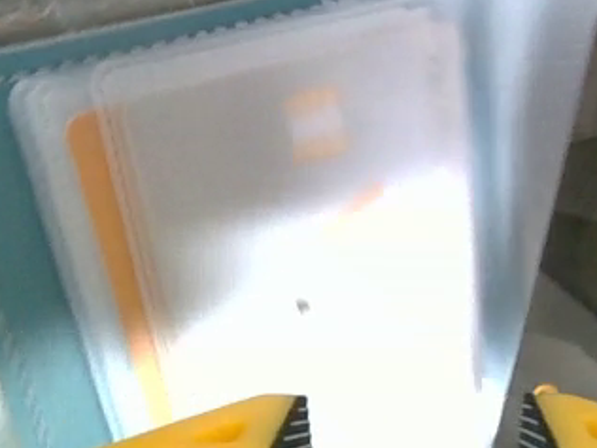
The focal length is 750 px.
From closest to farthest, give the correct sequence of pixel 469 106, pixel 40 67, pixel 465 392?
pixel 40 67 → pixel 469 106 → pixel 465 392

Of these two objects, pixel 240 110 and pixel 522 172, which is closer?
pixel 240 110

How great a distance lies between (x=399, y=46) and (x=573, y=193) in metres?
0.038

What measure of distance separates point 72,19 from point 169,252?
0.035 meters

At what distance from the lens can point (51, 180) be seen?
0.105 m

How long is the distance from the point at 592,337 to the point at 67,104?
0.300 ft

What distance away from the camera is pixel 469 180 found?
5.09 inches

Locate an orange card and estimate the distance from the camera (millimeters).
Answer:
(112, 265), 109 millimeters

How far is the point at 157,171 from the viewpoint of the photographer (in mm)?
108

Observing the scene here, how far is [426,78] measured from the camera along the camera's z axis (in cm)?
11.9

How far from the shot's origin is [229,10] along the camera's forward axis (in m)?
0.110

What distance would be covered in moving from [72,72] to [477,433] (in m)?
0.104

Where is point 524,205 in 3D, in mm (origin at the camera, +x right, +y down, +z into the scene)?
(43, -4, 139)

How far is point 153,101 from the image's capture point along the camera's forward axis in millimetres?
108

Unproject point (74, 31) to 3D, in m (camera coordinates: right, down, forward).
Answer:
(-0.030, -0.026, 0.104)

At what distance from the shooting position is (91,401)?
117mm

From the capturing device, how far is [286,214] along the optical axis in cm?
11.5

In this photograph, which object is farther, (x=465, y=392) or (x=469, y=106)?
(x=465, y=392)
